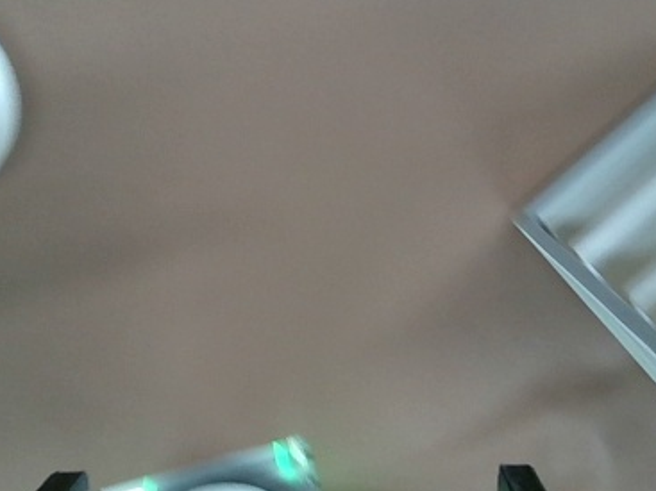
(1) Give me the depth of the spot at (177, 224). [millimetres] Leave out the unit.
Solution: 549
(2) Which has the larger distance to the camera, the spot at (251, 315) or the spot at (117, 143)?
Solution: spot at (251, 315)
(3) How far into the scene is the spot at (458, 115), counting from the camera? [millimetres] Leave out the unit.
Solution: 549
(4) How far do you reckon the spot at (117, 143) is from the spot at (494, 127)? [millimetres] Leave out the unit.
Solution: 296
(5) Which is further into the scene, the spot at (292, 118) or the spot at (158, 381)?
Solution: spot at (158, 381)
(6) Let me know the depth of the spot at (494, 127). [millimetres] Leave out the unit.
Solution: 560
(7) Can you measure the spot at (292, 118) to the spot at (251, 315)? [millimetres] Leave out the unit.
Solution: 177
(8) Length of the straight line joining the spot at (158, 381) and the spot at (177, 224)? [millimetres] Leave out the unit.
Solution: 154
